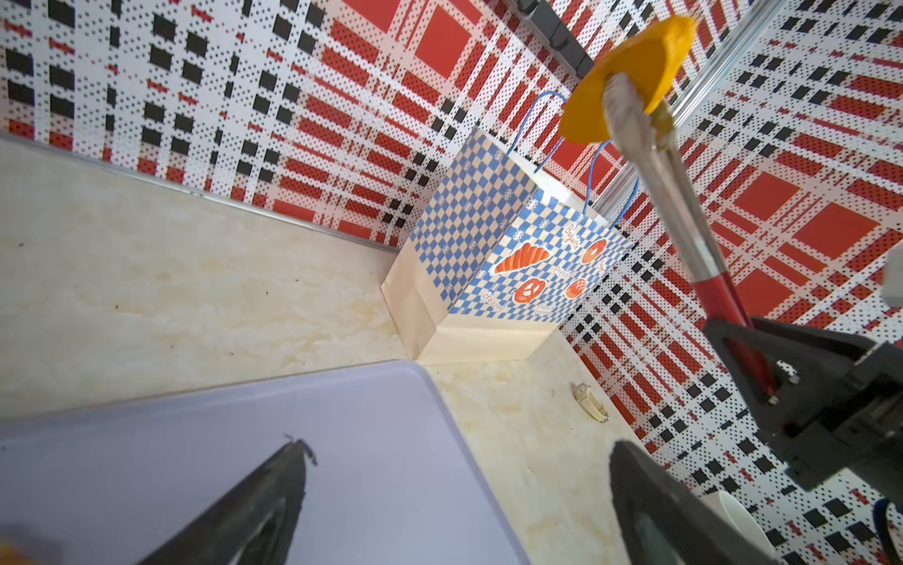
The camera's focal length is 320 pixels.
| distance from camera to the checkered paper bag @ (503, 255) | 0.366 meters |
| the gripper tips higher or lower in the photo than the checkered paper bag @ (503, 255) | Lower |
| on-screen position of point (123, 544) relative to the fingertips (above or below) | Below |
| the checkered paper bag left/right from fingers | Right: 0.056 meters |
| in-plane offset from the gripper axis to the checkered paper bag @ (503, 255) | Right: 0.056 meters, down: 0.054 meters |
